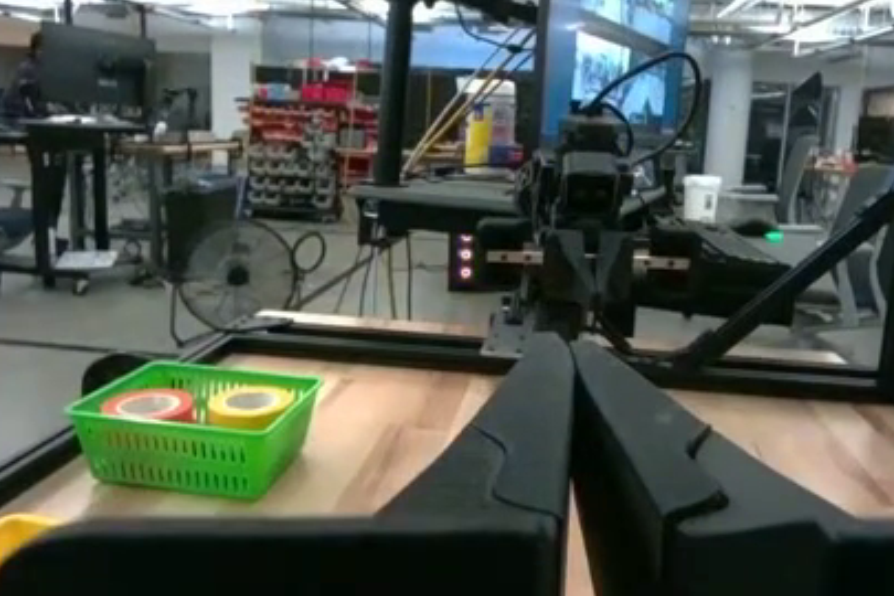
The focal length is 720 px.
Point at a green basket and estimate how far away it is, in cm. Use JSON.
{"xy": [199, 435], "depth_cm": 42.8}
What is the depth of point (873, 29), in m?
3.94
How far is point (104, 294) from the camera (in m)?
2.92
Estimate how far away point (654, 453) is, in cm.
7.0
